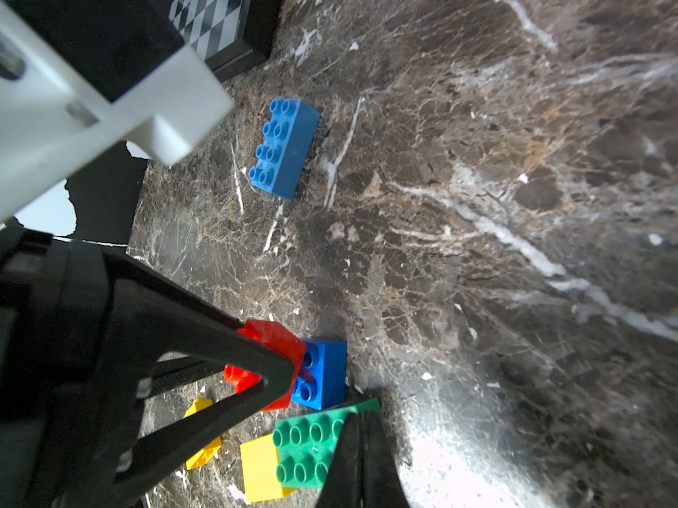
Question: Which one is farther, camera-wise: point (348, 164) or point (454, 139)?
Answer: point (348, 164)

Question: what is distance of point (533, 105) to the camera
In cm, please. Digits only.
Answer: 11.8

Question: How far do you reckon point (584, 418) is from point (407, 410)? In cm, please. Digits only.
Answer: 7.0

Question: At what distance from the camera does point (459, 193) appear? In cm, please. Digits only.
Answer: 13.4

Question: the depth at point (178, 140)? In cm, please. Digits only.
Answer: 9.6

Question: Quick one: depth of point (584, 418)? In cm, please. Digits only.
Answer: 9.1

